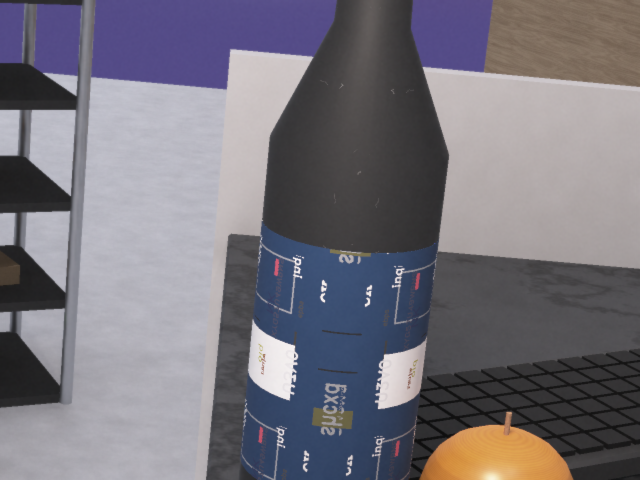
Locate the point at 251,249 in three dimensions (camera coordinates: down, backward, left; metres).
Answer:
(0.007, -1.149, 0.050)

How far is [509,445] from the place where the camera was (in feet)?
2.218

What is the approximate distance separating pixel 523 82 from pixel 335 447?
1.842 feet

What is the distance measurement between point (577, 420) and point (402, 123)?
27.7 cm

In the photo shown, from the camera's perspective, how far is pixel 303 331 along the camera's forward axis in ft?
2.118

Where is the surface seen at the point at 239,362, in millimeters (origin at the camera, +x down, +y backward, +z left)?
(72, -923, 47)

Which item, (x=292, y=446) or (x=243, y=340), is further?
(x=243, y=340)

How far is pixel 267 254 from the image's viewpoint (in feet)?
2.149

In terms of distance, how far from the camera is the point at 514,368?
91.0 centimetres

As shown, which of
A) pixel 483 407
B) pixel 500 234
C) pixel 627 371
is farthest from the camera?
pixel 500 234

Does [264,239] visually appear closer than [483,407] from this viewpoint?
Yes

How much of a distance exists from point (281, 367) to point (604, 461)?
8.92 inches

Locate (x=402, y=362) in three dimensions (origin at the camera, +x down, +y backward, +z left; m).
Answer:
(0.051, -0.657, -0.035)

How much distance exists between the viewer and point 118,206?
3641mm

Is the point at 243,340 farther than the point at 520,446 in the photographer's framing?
Yes

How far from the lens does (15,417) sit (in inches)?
95.04

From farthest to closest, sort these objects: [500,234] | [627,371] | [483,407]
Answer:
[500,234] > [627,371] > [483,407]

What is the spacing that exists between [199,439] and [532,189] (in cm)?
32.5

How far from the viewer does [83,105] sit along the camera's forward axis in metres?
2.350

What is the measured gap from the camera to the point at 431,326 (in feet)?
3.349

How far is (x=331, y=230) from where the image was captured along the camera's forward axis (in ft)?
2.071

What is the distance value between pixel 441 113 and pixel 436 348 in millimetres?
245

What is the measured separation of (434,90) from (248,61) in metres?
0.139
